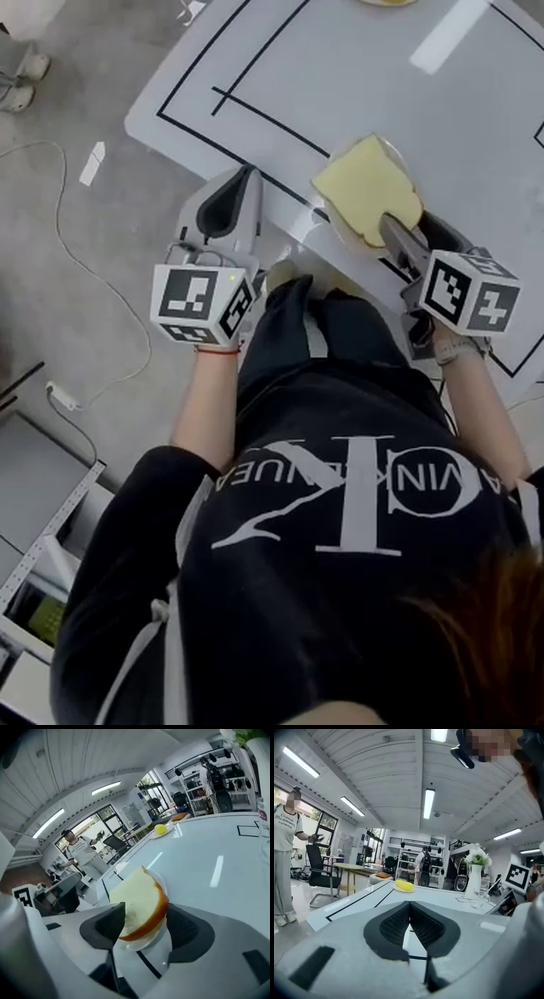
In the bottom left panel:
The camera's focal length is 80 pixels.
the spot at (87, 805) z-depth: 10 ft.
estimated depth of the spot at (89, 815): 11 ft.
depth at the spot at (125, 821): 13 ft.
depth reading for the spot at (140, 825): 14 ft.
the spot at (82, 860) depth value: 4 ft.
less depth (the spot at (191, 857) vs the spot at (77, 849)): The spot at (191, 857).
